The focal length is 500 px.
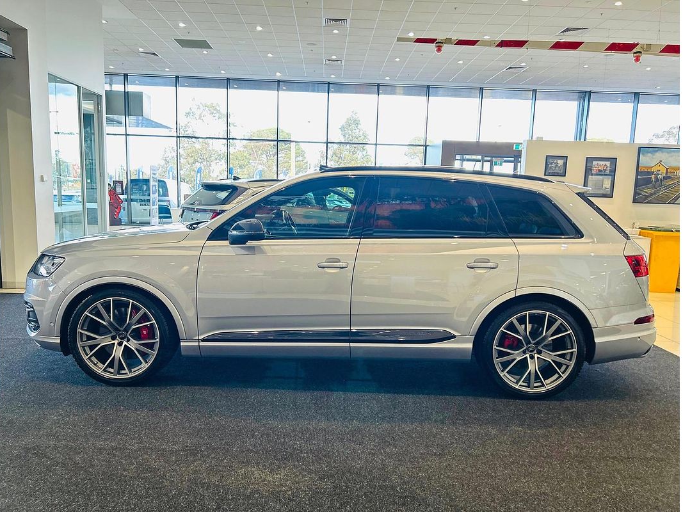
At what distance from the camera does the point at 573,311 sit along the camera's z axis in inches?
130

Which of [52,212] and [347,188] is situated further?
[52,212]

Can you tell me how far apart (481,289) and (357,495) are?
1.54 meters

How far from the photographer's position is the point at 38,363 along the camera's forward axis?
12.5 ft

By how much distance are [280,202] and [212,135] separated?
14.4 meters

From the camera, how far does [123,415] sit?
9.73ft

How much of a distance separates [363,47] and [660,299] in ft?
27.8

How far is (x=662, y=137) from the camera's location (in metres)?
17.3

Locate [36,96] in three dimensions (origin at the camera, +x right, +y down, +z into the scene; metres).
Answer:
(-4.00, -2.09, 6.49)

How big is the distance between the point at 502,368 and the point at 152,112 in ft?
53.0

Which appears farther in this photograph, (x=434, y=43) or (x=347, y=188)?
(x=434, y=43)

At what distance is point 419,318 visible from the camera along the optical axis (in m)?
3.24

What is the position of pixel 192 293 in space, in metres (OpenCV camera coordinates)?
(-0.98, 0.25, 3.25)

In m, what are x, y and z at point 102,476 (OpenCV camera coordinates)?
(-1.14, 1.05, 2.36)

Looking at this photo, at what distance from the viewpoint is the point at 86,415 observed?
2.96m

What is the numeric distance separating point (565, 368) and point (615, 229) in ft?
3.24

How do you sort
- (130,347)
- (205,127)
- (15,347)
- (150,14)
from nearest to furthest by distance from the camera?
1. (130,347)
2. (15,347)
3. (150,14)
4. (205,127)

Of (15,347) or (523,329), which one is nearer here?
(523,329)

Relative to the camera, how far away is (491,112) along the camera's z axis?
17.1 metres

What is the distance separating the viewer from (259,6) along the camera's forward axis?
9.17 metres

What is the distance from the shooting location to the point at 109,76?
16471 millimetres

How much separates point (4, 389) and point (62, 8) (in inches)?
254

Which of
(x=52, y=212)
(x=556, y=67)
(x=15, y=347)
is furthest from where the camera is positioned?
(x=556, y=67)
